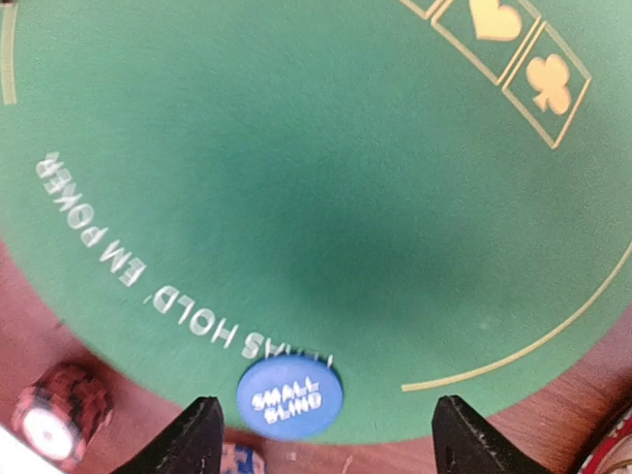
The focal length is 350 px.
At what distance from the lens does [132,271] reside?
0.135m

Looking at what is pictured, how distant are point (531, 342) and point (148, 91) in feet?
0.735

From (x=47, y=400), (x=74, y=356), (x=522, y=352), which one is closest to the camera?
(x=47, y=400)

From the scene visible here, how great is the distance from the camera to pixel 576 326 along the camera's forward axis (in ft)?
0.545

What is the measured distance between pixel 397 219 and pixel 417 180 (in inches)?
0.73

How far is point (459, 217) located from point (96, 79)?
16.9 centimetres

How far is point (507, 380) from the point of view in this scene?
0.165 metres

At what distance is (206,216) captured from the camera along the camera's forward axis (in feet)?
0.441

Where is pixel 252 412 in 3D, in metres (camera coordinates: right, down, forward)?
(-0.029, 0.081, 0.147)

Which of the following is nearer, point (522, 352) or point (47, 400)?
point (47, 400)

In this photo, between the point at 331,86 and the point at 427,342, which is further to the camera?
the point at 427,342

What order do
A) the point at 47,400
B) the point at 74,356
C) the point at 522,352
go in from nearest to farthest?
the point at 47,400 < the point at 74,356 < the point at 522,352

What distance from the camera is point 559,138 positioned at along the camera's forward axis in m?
0.144

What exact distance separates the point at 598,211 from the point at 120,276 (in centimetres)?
24.8

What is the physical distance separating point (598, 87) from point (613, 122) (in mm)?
24

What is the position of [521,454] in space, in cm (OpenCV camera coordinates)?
(4.4, 4.7, 5.6)

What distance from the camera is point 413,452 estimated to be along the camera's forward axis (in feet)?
0.556

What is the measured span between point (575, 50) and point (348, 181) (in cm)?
15.4

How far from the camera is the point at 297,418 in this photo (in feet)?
0.491

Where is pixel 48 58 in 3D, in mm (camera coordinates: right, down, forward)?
(-123, -81, 113)

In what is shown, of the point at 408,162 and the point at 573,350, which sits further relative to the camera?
the point at 573,350

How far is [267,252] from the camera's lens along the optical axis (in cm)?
13.9

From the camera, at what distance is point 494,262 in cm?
15.1
